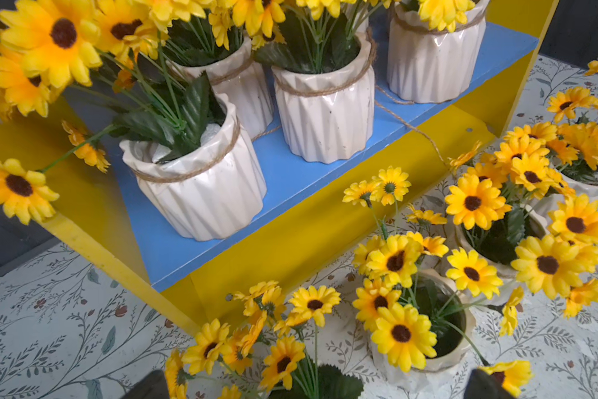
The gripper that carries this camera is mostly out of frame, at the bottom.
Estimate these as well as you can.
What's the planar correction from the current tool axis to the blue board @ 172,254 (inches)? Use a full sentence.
Move the gripper 4.6 inches to the left and 2.1 inches down.
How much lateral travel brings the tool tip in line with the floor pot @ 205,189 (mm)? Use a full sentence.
The off-center distance of the floor pot @ 205,189 from the gripper centerline is 76 millimetres to the left.
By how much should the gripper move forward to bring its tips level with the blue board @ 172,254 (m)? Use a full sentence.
The gripper's remaining advance to be level with the blue board @ 172,254 is 0.146 metres.
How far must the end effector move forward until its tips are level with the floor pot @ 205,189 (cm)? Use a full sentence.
Counting only the direction the gripper points, the floor pot @ 205,189 is ahead of the jaw tips by 13.2 centimetres.
